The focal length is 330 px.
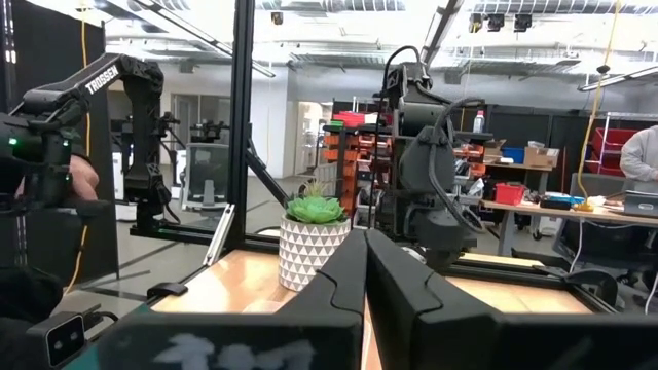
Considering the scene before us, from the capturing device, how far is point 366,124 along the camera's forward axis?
8.630 ft

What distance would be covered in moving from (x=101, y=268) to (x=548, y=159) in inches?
164.17

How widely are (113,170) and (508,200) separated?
9.350 feet

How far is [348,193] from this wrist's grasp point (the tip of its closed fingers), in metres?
2.703

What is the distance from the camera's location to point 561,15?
12.015 feet

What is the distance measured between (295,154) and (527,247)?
3.218 metres

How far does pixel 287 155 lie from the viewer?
5019 millimetres

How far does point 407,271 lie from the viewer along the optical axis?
7.3cm

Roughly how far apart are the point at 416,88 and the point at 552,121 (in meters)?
4.270

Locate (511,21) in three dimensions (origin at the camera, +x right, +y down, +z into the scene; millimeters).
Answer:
(2095, -1935, 3834)

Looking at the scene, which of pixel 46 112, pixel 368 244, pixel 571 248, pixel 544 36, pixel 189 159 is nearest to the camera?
pixel 368 244

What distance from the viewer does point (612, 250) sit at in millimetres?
2386

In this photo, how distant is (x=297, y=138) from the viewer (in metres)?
5.008

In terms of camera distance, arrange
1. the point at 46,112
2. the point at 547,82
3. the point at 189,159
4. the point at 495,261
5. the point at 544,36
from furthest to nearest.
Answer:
the point at 547,82 → the point at 544,36 → the point at 189,159 → the point at 495,261 → the point at 46,112

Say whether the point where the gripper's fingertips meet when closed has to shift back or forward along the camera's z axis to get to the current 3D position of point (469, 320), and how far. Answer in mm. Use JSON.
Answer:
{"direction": "back", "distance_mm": 67}

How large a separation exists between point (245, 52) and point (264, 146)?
438.5 cm

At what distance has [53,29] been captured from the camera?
2.007 m

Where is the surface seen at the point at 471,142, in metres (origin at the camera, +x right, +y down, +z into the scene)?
(0.976, -0.315, 2.311)

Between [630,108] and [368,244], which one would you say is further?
[630,108]

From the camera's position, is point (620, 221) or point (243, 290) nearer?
point (243, 290)

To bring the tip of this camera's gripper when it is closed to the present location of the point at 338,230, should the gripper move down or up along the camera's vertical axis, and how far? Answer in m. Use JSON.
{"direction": "down", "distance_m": 0.057}

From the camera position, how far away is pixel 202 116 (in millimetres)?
4815

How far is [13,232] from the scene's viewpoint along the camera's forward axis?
1916 millimetres

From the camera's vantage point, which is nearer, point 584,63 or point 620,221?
point 620,221

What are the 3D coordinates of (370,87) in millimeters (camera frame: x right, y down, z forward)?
(580, -1461, 4877)

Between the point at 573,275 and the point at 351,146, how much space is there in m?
2.224

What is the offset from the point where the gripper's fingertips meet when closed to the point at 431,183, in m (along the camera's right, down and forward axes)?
(0.103, -0.023, 0.269)
